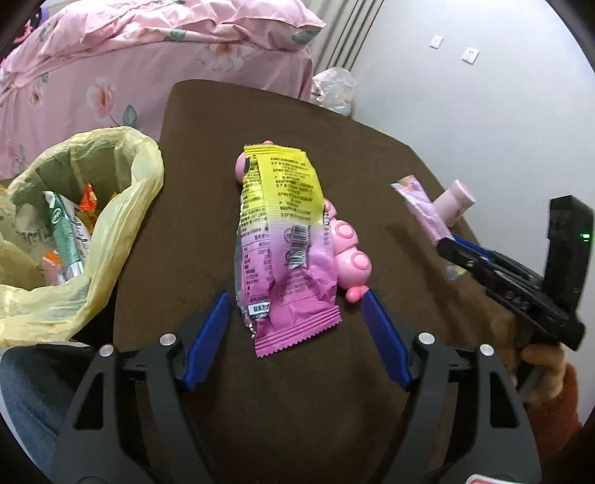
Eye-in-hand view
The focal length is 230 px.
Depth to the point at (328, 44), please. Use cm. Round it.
Roughly 154 cm.
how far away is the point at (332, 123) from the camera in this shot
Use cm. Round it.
Approximately 36 cm.
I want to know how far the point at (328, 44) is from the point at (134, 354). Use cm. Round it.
About 238 cm, straight-line.
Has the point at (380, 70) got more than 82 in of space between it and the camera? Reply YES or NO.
NO
